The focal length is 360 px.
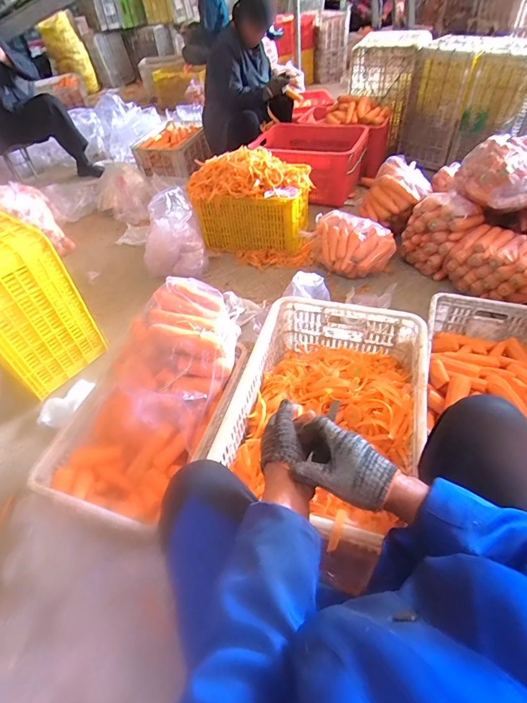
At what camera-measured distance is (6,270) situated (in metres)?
1.042

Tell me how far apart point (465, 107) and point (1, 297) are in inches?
103.32

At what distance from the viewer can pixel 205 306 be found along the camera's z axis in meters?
0.928

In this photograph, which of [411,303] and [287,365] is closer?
[287,365]

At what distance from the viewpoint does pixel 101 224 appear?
2185 mm

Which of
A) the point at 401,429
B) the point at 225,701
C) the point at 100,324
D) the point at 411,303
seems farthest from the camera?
the point at 100,324

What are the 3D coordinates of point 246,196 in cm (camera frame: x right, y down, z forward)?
(-8.0, -70.5, 165.8)

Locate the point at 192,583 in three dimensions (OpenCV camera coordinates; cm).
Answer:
(-9.1, 29.6, 46.5)

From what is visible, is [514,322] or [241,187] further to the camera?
[241,187]

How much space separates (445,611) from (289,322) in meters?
0.891

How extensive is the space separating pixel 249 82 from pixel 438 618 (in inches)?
102.72

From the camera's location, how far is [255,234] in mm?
1819

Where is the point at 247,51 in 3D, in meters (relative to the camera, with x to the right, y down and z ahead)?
(-0.093, -1.750, 2.124)

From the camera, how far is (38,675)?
688 millimetres

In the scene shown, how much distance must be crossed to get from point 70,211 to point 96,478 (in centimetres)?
193.3

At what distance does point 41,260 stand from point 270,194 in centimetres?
97.5

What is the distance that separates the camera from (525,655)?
0.706ft

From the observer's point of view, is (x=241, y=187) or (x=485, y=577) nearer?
(x=485, y=577)

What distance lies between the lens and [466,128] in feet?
7.243

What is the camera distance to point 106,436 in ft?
3.022

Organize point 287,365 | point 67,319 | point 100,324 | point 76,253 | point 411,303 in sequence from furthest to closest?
point 76,253
point 100,324
point 411,303
point 67,319
point 287,365

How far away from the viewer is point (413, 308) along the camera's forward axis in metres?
1.506

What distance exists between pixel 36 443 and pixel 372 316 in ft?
3.797
